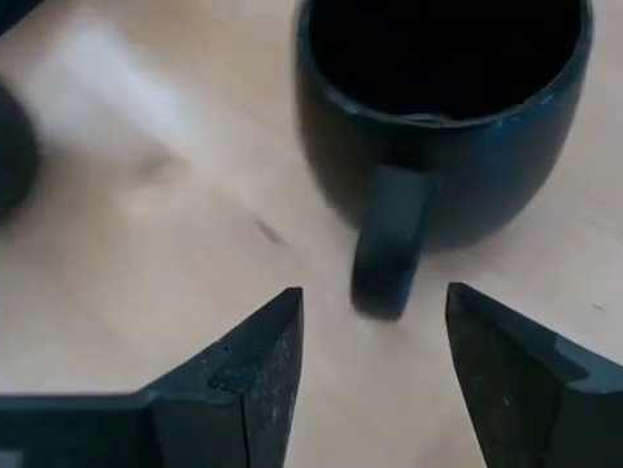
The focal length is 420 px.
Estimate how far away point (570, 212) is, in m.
0.205
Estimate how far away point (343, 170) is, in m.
0.140
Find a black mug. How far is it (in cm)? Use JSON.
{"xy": [441, 79], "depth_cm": 19.6}
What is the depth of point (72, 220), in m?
0.249
